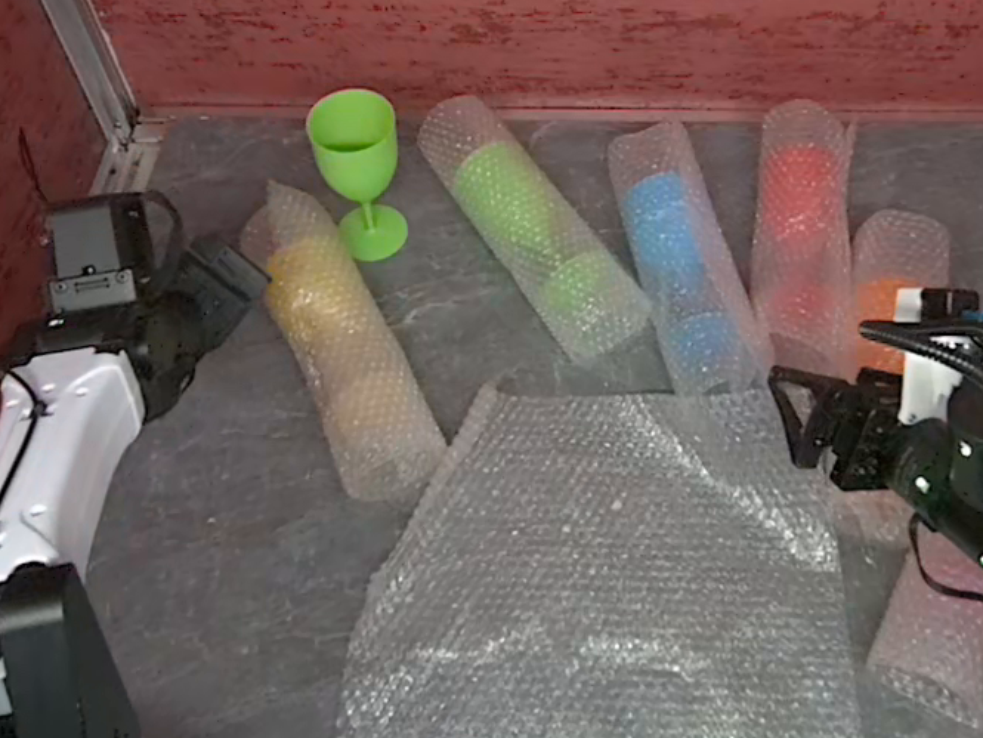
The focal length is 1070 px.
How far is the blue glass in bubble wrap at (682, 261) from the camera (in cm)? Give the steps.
Physical size ≈ 10.4 cm
Endpoints: (631, 280), (733, 242)
Size in pixels = √((733 - 631)² + (280 - 242)²) = 109 px
Distance from the camera = focal length × physical size / size in pixels = 1070 × 10.4 / 109 = 102.1 cm
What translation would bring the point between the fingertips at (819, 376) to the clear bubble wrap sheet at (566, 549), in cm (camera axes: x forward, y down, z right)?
10.0, 16.1, -19.2
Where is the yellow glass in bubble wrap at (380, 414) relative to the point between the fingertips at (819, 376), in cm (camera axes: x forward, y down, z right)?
9.1, 4.6, -34.8
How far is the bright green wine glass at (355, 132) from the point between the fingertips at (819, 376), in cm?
50.8
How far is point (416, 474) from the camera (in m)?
0.941
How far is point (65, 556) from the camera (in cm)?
48.0
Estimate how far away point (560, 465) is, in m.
0.953
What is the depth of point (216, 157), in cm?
119.5
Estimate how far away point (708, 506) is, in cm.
93.6
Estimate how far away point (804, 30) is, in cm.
115.9
